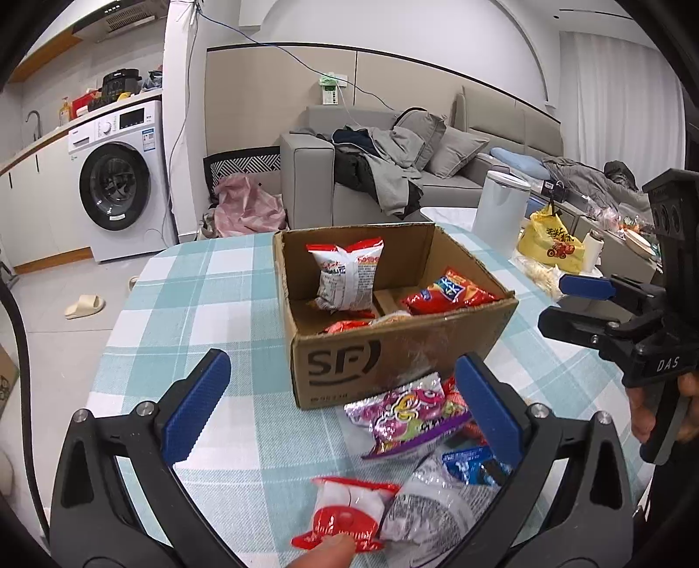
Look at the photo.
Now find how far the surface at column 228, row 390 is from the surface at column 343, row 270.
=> roughly 0.220 m
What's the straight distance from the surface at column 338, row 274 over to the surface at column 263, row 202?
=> roughly 1.954 m
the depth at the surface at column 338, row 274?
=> roughly 0.352 m
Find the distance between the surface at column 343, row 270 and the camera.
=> roughly 0.353 m
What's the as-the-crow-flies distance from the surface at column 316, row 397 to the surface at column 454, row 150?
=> roughly 2.191 m
